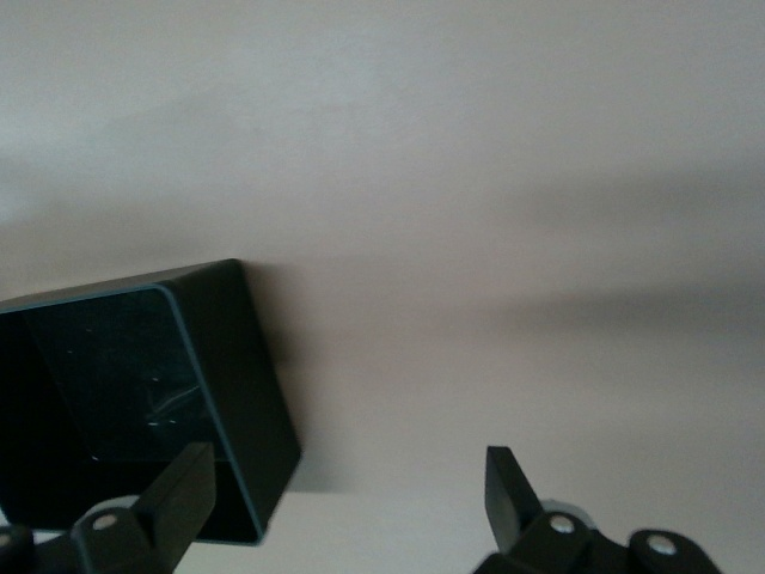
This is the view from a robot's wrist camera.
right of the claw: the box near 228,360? Nope.
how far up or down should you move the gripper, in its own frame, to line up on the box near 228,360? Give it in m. Down 0.023m.
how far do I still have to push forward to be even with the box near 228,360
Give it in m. 0.210m.
